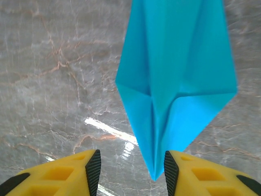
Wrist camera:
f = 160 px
Guess how far the plane at 175,73 is from the lens. Answer in cm. Roughly is fine.
Close to 15cm.

How far apart are the plane at 175,73 and the spot at pixel 103,120 in real space, point to point? Answer in cm. Roughly is fine.
That's roughly 10cm.

What distance separates the spot at pixel 242,123 from the camera? Answer in cm. Roughly is fine.
It's about 15cm away.

Which is at less depth: the spot at pixel 216,148 or the spot at pixel 66,116?
The nearer one is the spot at pixel 216,148.

